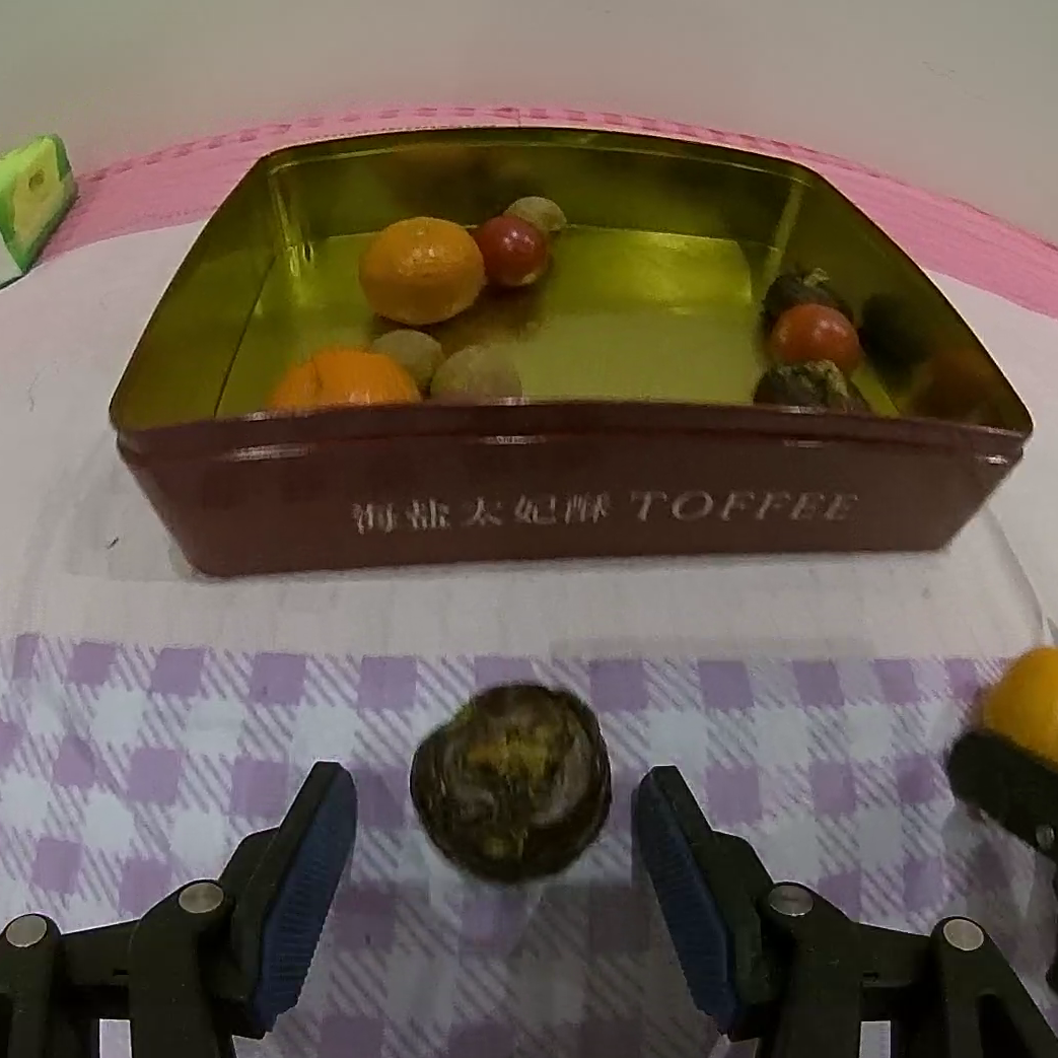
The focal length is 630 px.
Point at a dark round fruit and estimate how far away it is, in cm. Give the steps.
Position in the image: (509, 785)
Opposite edges: (416, 807), (607, 759)
Span in the image = sqrt((607 - 416)**2 + (807 - 759)**2) = 197 px
Real span ~ 3.5 cm
Distance = focal length * real span / span in the image = 630 * 3.5 / 197 = 11.2 cm
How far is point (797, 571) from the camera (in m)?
0.152
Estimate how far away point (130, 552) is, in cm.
15.2
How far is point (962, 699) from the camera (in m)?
0.134
